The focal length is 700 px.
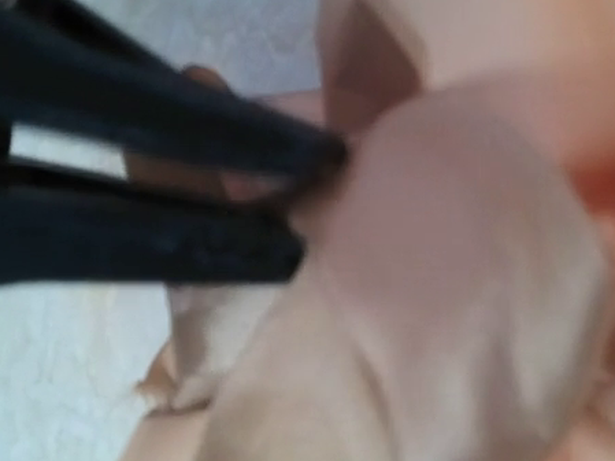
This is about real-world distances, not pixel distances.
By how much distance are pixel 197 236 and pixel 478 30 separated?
0.146 feet

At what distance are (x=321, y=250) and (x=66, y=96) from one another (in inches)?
1.34

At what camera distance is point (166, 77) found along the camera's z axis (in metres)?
0.081

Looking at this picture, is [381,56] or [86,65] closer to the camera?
[86,65]

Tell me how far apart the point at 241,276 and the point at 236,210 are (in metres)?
0.011

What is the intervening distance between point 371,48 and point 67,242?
52 mm

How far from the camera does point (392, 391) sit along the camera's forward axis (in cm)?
6.8

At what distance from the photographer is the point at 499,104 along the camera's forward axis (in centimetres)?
8.5

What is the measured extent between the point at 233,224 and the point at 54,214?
0.069 ft

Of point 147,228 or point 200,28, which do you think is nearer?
point 147,228

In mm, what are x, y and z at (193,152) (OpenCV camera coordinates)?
(-13, -9, 80)

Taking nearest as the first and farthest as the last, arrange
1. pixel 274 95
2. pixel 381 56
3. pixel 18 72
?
pixel 18 72 → pixel 381 56 → pixel 274 95

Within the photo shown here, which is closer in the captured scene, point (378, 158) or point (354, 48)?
point (378, 158)

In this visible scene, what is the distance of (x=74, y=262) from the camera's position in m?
0.078

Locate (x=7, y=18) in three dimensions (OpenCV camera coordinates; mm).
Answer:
(-34, -24, 73)

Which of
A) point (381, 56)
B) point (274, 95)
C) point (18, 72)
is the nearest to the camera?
point (18, 72)

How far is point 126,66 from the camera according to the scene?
0.259ft

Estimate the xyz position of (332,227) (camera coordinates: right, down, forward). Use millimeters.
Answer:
(3, 0, 83)

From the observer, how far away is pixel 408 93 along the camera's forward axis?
9.3 cm

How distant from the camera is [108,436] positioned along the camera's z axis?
0.211 meters

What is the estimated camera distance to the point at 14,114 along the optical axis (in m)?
0.074

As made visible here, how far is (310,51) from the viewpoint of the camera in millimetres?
209
